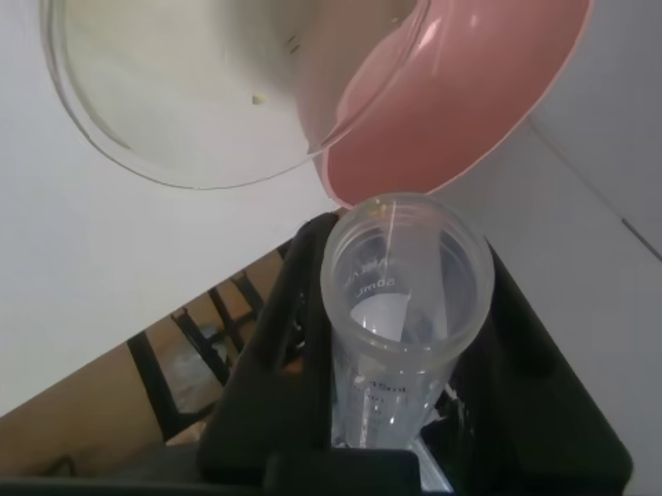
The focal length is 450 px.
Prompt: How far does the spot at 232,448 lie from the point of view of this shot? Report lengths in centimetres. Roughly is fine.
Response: 7 centimetres

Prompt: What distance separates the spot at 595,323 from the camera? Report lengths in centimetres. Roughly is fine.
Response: 41 centimetres

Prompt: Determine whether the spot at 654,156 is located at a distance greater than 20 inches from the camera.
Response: no

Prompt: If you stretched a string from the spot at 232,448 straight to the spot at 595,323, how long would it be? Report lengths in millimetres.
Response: 440 millimetres

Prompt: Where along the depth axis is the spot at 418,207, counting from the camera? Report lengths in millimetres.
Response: 100 millimetres

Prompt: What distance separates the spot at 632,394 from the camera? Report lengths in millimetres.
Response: 408 millimetres

